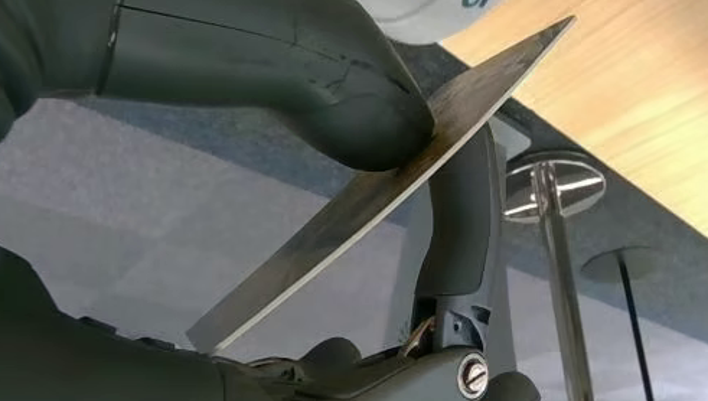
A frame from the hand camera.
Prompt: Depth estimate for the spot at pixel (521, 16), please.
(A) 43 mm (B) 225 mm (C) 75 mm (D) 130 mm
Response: B

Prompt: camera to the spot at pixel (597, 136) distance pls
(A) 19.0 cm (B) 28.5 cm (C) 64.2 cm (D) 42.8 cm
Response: B

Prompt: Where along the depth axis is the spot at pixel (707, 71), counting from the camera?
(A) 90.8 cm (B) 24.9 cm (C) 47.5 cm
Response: B

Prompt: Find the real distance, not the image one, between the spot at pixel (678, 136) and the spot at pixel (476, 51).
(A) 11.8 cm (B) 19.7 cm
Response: A

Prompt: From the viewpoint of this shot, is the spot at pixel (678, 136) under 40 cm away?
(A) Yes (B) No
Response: A

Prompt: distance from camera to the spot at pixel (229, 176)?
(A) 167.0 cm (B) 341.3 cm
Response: A

